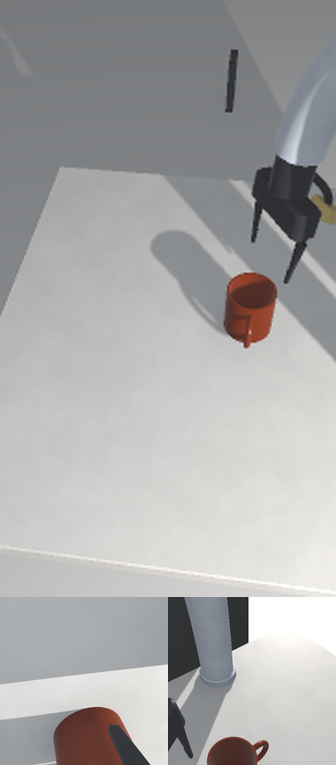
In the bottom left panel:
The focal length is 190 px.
From this vantage point, how far off is the spot at pixel (89, 706) (centimeters)? Reply in plain English.
Answer: Approximately 18.4 centimeters.
Checking: how far is the mug near (91, 755) from the spot at pixel (89, 706) (centimeters)? Reply in plain English.
Answer: About 5.7 centimeters, straight-line.
How far does the camera sit from the mug near (91, 755) (centimeters)? Reply in plain English.
Answer: Its depth is about 13.8 centimeters.
